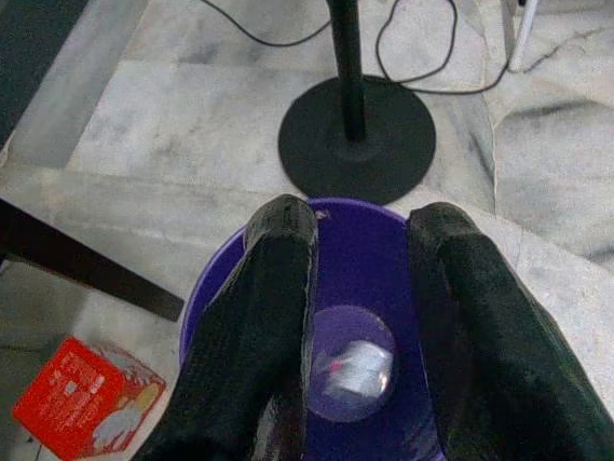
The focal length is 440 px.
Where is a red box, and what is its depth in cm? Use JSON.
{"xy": [89, 401], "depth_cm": 55.5}
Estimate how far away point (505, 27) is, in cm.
87.9
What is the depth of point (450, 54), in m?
0.867
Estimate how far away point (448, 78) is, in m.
0.845
